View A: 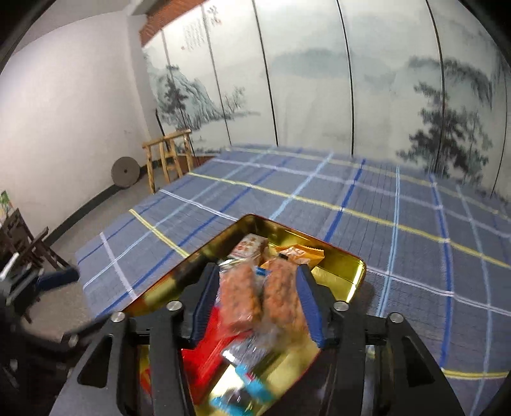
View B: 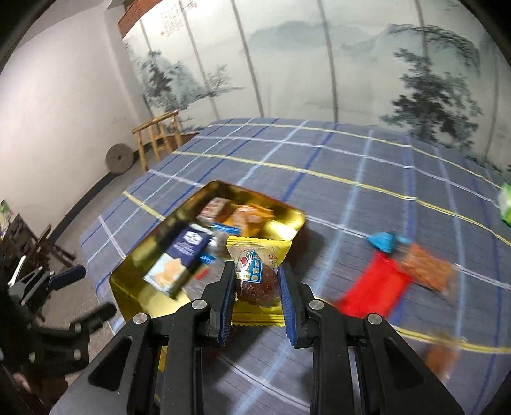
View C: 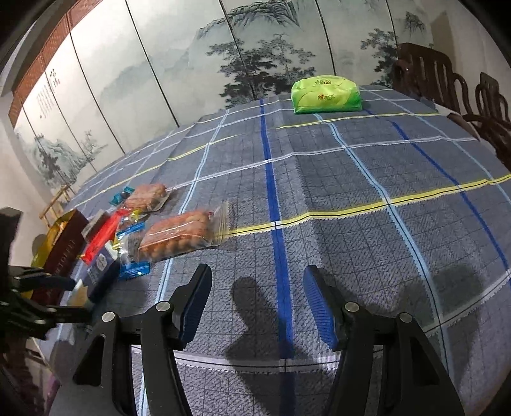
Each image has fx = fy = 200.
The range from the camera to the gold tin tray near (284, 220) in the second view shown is 26.8 cm.
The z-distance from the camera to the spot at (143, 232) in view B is 34.4 cm.
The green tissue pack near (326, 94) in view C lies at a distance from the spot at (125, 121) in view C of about 129.5 cm.
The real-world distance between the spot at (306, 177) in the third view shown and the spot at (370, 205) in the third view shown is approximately 7.6 cm.
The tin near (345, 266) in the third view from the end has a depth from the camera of 20.6 cm.
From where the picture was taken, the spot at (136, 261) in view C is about 17.4 cm away.
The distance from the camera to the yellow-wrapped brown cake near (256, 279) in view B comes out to 10.8 cm.
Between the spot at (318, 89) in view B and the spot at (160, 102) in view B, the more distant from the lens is the spot at (160, 102) in view B.
